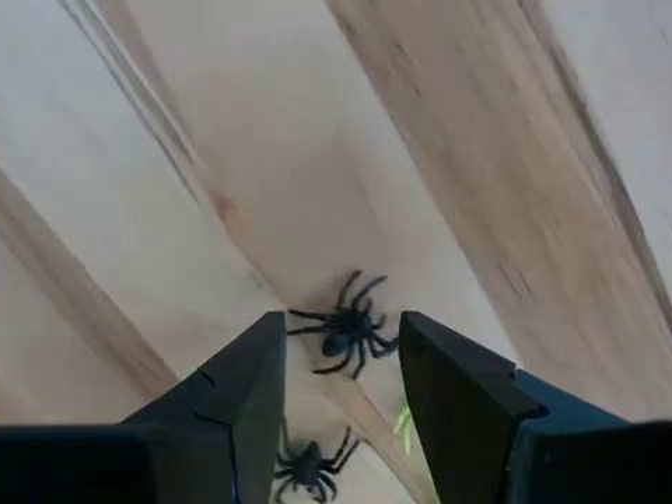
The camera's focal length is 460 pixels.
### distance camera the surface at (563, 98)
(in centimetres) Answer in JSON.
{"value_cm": 11}

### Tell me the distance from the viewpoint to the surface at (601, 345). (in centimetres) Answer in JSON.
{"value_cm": 14}

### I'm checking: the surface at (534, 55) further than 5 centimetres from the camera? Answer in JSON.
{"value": true}

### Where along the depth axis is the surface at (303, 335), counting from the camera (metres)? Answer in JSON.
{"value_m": 0.13}

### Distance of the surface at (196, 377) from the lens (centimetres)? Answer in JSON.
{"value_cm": 7}

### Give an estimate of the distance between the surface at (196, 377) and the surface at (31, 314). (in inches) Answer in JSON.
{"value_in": 3}

